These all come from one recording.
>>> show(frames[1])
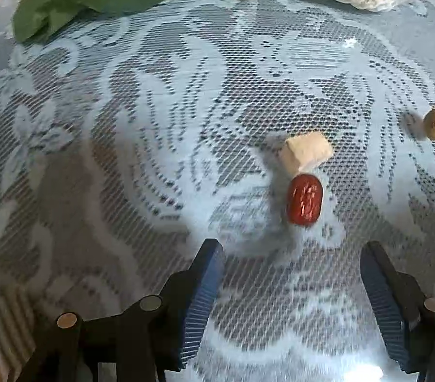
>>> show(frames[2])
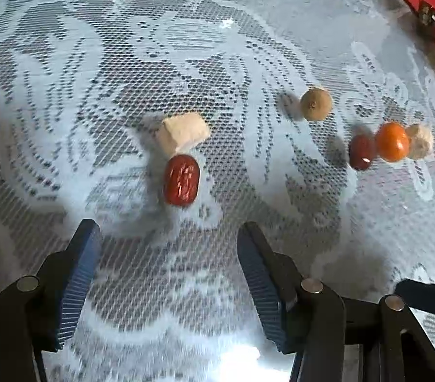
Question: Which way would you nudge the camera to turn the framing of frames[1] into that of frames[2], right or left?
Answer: right

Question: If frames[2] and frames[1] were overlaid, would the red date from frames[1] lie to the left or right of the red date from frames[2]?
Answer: right

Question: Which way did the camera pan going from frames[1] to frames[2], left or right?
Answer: right

